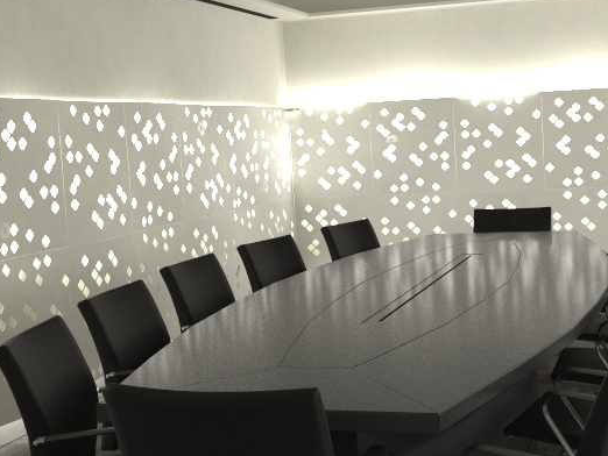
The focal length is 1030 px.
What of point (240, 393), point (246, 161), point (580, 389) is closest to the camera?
point (240, 393)

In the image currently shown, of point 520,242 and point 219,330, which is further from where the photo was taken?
point 520,242

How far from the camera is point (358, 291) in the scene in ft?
11.5

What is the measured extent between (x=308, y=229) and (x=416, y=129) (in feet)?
3.70

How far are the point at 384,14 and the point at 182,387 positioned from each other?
5.37 meters

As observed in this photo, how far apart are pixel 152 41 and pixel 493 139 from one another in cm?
253

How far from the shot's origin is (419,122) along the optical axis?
7082 mm

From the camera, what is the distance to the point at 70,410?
2.61m

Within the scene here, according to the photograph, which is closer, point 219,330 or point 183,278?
point 219,330

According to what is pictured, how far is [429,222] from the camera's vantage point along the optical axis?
7.15 metres

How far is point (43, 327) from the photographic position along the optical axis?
8.70 ft

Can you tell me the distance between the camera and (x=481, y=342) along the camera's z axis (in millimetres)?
2555

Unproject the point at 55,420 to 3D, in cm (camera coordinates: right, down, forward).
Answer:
(-59, 46, 248)

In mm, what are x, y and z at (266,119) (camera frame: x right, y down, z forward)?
(-254, -737, 7016)

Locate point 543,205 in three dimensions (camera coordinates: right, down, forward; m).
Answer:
(1.61, -0.15, 6.87)

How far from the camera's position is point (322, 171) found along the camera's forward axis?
24.1ft

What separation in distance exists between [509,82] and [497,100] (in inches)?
7.4

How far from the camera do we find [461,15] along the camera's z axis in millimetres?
7067

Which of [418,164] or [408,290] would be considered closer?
[408,290]

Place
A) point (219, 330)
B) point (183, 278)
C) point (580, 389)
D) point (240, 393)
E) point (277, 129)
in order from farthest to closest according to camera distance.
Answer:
point (277, 129)
point (580, 389)
point (183, 278)
point (219, 330)
point (240, 393)

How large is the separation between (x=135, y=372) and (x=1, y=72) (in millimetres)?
2284

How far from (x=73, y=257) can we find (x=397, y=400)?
2.92m

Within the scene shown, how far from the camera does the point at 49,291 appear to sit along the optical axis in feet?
14.8
